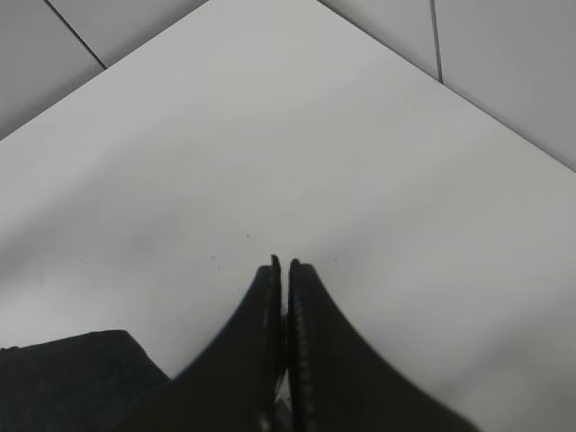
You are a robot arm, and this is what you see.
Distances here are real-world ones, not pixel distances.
A straight line from the spot at pixel (528, 340) to the spot at pixel (171, 321) would be 26.3 cm long.
The Euclidean distance from the spot at pixel (29, 13) to the spot at pixel (425, 191) measures 58.8 cm.
From the viewpoint of this photo, the spot at pixel (171, 321) is 36.9 cm away.
Looking through the camera, the spot at pixel (528, 340) is about 26.4 cm away.
